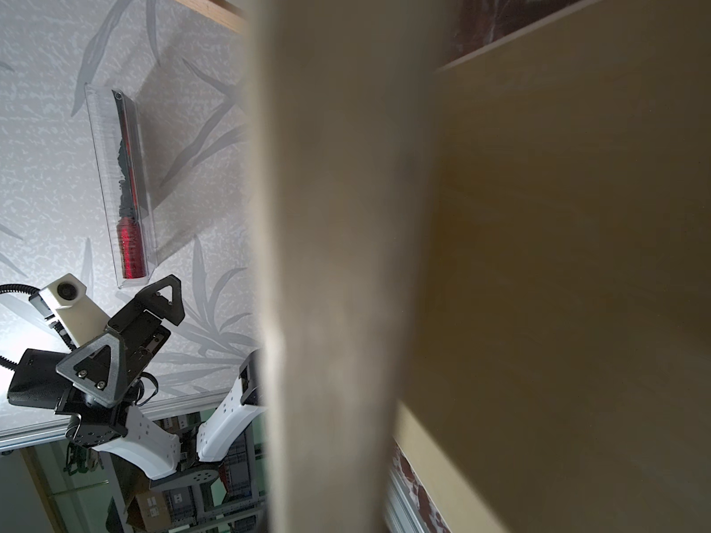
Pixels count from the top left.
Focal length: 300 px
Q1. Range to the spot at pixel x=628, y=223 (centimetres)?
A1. 11.9 cm, roughly.

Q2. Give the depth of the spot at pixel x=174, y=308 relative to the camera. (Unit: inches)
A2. About 14.9 in.

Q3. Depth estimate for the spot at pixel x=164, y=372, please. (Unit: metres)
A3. The depth is 0.750 m.

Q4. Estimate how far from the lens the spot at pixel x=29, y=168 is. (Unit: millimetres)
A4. Depth: 531 mm.

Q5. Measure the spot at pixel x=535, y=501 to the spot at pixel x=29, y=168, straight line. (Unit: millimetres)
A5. roughly 889 mm

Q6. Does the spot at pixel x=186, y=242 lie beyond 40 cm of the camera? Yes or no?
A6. yes

